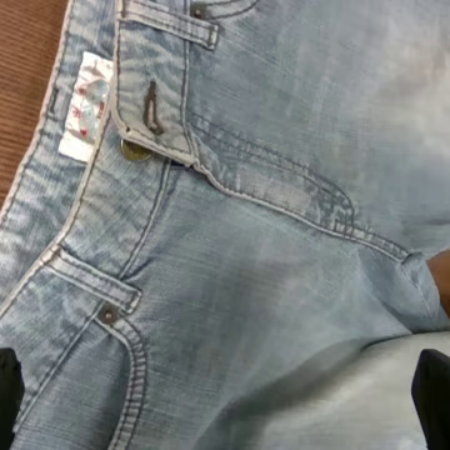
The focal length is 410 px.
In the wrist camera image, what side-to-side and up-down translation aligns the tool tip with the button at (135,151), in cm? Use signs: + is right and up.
(-4.3, 1.4)
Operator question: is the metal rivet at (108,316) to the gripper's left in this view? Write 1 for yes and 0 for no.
1
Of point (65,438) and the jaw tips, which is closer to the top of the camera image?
the jaw tips
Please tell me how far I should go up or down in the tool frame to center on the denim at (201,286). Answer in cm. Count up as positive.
-7.0
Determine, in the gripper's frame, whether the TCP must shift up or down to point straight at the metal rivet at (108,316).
down
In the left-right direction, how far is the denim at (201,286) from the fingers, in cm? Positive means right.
-1.1
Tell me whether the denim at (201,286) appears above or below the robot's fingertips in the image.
above
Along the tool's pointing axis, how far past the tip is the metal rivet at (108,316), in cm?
10.3
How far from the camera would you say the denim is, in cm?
24.7
